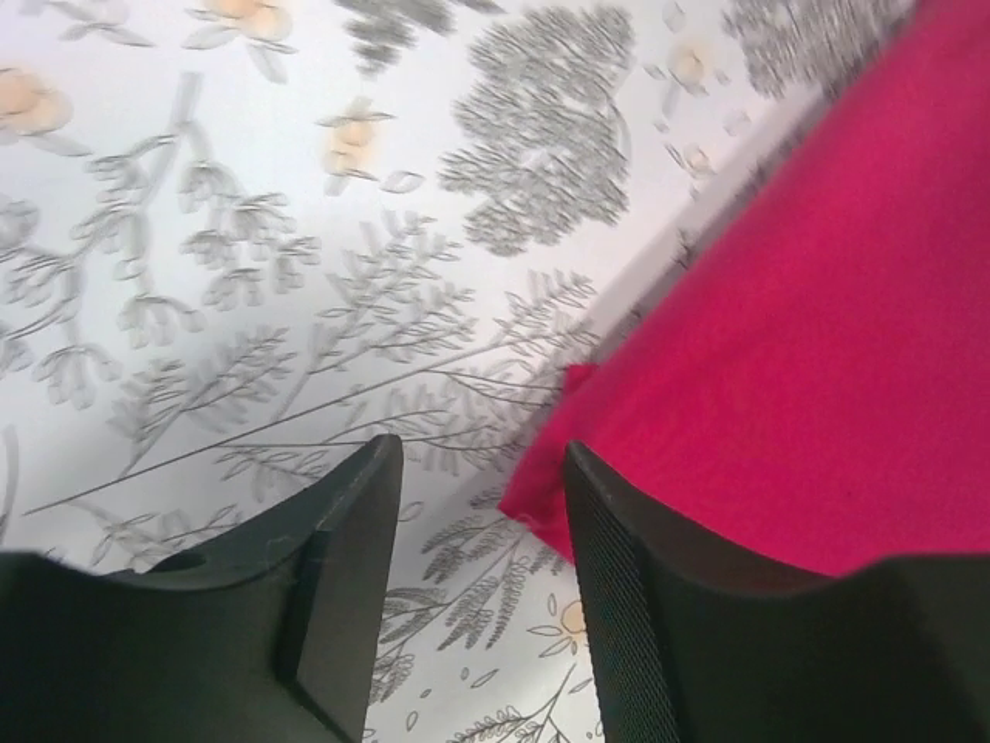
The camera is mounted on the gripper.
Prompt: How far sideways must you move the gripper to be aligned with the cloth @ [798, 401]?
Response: 9.6 cm to the right

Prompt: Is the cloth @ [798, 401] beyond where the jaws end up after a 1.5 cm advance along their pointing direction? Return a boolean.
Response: true

